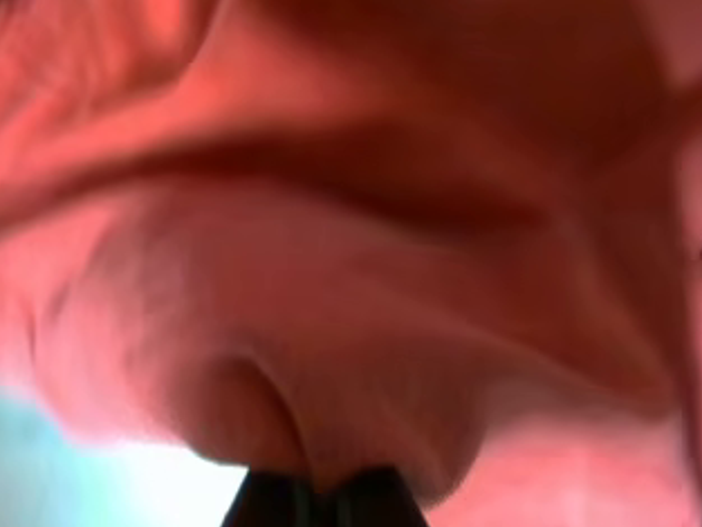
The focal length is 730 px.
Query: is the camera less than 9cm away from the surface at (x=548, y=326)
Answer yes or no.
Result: no
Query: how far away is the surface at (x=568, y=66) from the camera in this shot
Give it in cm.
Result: The surface at (x=568, y=66) sits about 16.1cm away.
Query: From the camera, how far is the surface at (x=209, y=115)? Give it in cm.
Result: Close to 15.7cm.
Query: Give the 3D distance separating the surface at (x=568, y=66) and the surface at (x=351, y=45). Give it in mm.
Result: Estimated: 48mm.
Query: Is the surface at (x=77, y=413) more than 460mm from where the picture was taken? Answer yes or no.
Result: no
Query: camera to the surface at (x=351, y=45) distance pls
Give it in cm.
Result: I'd estimate 15.7cm.
